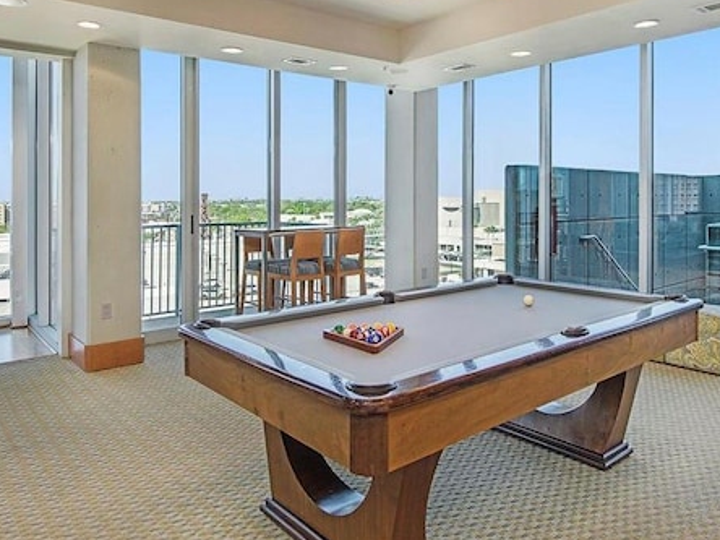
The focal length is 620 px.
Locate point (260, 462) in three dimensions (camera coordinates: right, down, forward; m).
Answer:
(-0.48, 0.94, 3.18)

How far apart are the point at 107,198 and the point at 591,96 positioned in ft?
13.9

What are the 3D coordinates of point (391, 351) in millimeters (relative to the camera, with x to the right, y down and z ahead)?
(125, 308, 2407)

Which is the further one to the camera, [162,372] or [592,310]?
[162,372]

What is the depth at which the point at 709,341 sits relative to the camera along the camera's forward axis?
425cm

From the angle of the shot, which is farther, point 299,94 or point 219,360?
point 299,94

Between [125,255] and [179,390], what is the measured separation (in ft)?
4.18

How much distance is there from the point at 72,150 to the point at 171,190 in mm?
972

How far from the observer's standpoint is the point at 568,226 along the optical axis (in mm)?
5845

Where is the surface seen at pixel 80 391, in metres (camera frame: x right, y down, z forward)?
(-1.84, 0.80, 4.40)

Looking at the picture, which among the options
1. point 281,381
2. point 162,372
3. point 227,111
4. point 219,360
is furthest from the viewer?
point 227,111

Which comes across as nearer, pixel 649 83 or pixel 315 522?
pixel 315 522

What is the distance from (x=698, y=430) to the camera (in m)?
3.33

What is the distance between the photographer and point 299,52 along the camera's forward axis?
4935 millimetres

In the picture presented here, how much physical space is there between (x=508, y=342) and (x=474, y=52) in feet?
10.3

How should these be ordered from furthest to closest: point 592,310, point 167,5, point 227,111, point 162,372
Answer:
1. point 227,111
2. point 162,372
3. point 167,5
4. point 592,310

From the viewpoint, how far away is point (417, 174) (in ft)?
23.2

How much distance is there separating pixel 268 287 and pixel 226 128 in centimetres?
162

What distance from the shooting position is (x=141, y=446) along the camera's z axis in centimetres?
343

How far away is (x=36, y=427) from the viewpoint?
3.75m

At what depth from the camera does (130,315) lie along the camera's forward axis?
16.7ft

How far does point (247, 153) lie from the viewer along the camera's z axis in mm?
6262

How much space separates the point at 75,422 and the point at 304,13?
125 inches
